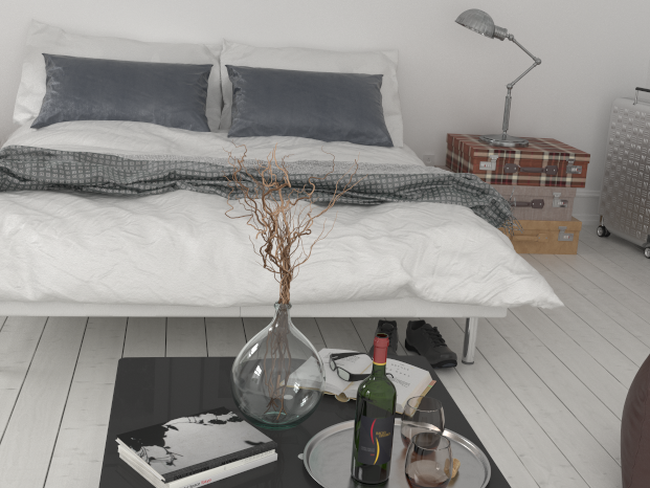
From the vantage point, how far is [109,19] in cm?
495

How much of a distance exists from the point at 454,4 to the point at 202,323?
2.59 meters

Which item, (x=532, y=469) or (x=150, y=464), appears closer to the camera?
(x=150, y=464)

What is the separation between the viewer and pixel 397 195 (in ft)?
11.4

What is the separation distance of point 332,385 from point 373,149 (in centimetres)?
242

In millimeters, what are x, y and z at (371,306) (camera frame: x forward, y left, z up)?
(3153, -157, -210)

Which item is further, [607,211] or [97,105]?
[607,211]

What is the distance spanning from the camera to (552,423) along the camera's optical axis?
9.60ft

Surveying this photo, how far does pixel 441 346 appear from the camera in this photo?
130 inches

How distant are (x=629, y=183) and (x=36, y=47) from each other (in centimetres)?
324

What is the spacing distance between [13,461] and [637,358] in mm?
2244

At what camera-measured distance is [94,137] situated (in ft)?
13.7

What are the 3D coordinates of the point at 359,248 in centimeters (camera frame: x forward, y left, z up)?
(306, -11, -1)

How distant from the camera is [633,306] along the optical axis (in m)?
4.14

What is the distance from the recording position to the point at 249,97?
15.0ft

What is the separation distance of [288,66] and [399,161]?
3.16ft

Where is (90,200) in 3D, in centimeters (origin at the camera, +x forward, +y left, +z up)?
(322, 80, 15)

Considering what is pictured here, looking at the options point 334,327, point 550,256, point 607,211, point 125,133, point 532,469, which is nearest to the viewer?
point 532,469

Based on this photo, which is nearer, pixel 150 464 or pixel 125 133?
pixel 150 464

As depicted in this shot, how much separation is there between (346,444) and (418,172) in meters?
1.98

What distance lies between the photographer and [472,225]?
3.22m

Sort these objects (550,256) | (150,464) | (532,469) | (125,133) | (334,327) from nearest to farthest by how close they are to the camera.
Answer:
(150,464)
(532,469)
(334,327)
(125,133)
(550,256)

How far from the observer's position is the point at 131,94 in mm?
4442
